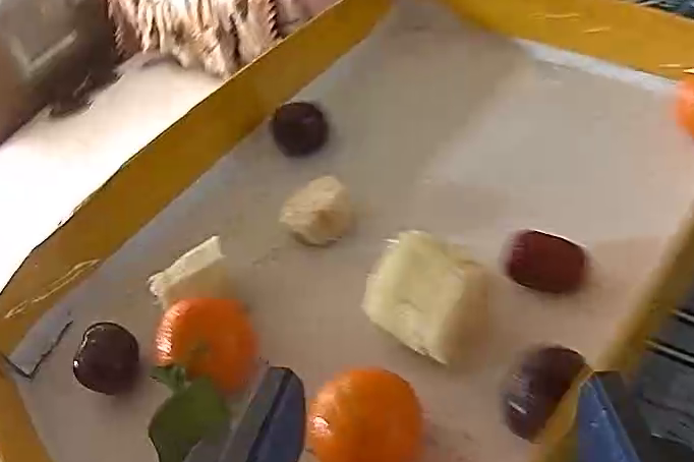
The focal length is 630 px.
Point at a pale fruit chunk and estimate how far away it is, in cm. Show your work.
Position in the image: (427, 291)
Opposite edges: (379, 262), (480, 329)
Span in pixels = √((480 − 379)² + (329 − 262)²) = 121 px
Real span ≈ 4.0 cm
Depth = focal length × real span ÷ span in pixels = 630 × 4.0 ÷ 121 = 20.8 cm
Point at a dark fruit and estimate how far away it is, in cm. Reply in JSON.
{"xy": [105, 360], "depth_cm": 21.8}
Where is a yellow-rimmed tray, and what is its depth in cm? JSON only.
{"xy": [489, 108], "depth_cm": 30.5}
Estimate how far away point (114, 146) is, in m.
2.040
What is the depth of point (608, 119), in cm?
28.1
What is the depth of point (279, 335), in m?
0.235
